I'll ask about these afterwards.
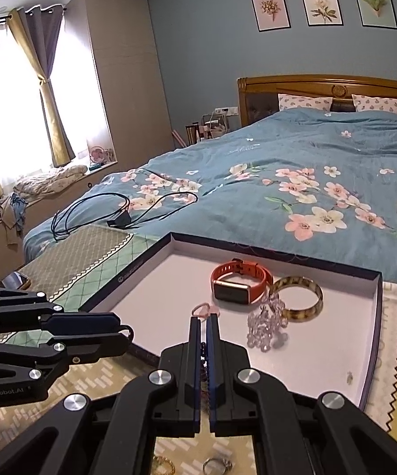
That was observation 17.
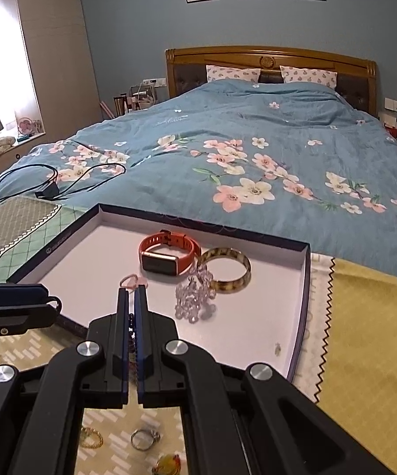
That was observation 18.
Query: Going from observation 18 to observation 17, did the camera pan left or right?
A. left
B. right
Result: A
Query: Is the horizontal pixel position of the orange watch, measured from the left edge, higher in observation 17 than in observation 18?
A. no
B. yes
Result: B
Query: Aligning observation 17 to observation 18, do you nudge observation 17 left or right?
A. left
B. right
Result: A
